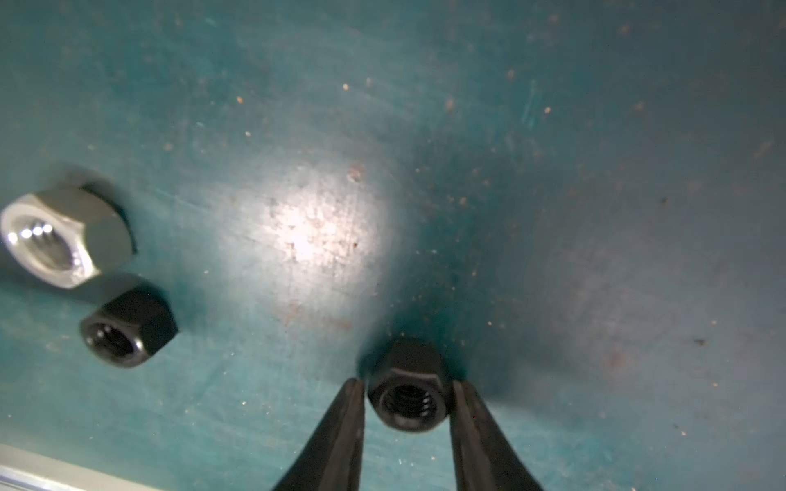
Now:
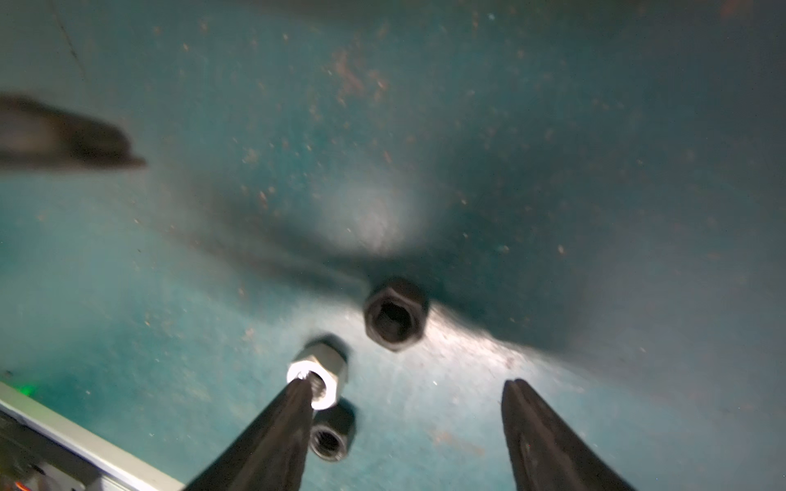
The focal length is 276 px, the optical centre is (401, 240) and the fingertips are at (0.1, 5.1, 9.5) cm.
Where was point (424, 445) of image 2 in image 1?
[270, 330]
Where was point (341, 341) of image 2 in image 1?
[120, 193]
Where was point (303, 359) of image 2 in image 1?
[16, 202]
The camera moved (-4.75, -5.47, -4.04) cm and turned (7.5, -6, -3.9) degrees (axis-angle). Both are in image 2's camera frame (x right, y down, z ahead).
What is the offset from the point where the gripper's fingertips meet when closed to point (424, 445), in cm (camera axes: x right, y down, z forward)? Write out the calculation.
In image 1: (270, 330)
Lens distortion: small
Without the rotation = (270, 330) rotated by (-7.5, 6, 3.9) degrees = (291, 358)
Disparity in x = 291 − 424 = -133 px
Pixels from centre = 291 − 401 = -110 px
Depth = (focal length × move right − pixels from centre × move ahead) ÷ disparity = (276 × (-4.75) − (-110) × (-4.04)) ÷ (-133) = (-1311 − 444.4) ÷ (-133) = -1755.4 ÷ (-133) = 13.2 cm
Right of the camera ≈ 1.1 cm
Down from the camera ≈ 9.2 cm
From the fingertips = (right, down, depth) − fingertips = (1.1, 9.2, 13.2) − (0.1, 5.1, 9.5) = (1.0, 4.1, 3.7) cm
Would the fingertips close on that exact spot? no
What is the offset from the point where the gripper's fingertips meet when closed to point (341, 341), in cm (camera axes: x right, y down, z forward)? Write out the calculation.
In image 1: (120, 193)
Lens distortion: small
Without the rotation = (120, 193) rotated by (-7.5, 6, 3.9) degrees = (179, 216)
Disparity in x = 179 − 341 = -162 px
Pixels from centre = 179 − 401 = -222 px
Depth = (focal length × move right − pixels from centre × move ahead) ÷ disparity = (276 × (-4.75) − (-222) × (-4.04)) ÷ (-162) = (-1311 − 896.88) ÷ (-162) = -2207.88 ÷ (-162) = 13.6 cm
Right of the camera ≈ -3.0 cm
Down from the camera ≈ 4.7 cm
From the fingertips = (right, down, depth) − fingertips = (-3.0, 4.7, 13.6) − (0.1, 5.1, 9.5) = (-3.1, -0.4, 4.1) cm
Would the fingertips close on that exact spot? no
